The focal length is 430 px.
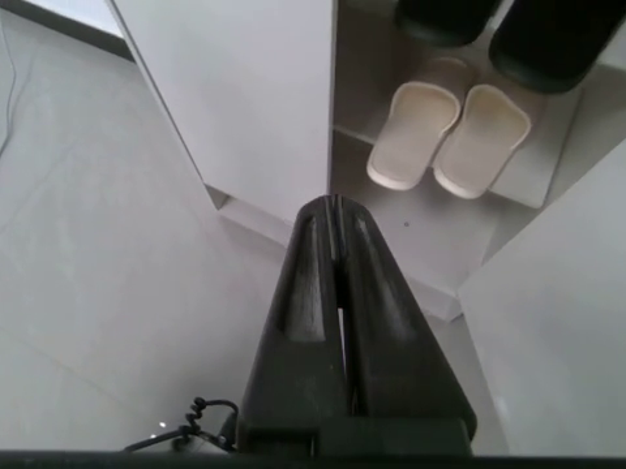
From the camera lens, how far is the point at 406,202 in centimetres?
84.3

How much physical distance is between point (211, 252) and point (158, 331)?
0.700 feet

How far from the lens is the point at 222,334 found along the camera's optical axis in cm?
93.0

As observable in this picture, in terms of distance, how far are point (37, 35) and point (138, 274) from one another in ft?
2.80

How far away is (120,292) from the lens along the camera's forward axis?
977mm

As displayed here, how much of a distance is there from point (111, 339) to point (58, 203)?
1.265 ft

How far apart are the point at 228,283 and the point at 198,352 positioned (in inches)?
6.42

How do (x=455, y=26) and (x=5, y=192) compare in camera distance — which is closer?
(x=455, y=26)

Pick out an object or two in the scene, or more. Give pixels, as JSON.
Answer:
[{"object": "white slippers", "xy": [449, 134]}]

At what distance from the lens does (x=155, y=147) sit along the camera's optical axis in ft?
3.60

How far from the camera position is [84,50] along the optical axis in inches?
48.01

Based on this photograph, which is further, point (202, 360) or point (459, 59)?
point (202, 360)

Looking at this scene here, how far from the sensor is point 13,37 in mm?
1256

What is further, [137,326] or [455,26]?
[137,326]

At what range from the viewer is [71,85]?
119.3cm

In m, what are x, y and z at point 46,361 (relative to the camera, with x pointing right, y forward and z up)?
(-0.606, 0.942, -0.288)

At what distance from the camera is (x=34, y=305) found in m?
0.98

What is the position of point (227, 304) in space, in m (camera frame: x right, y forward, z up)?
(-0.193, 0.948, -0.156)
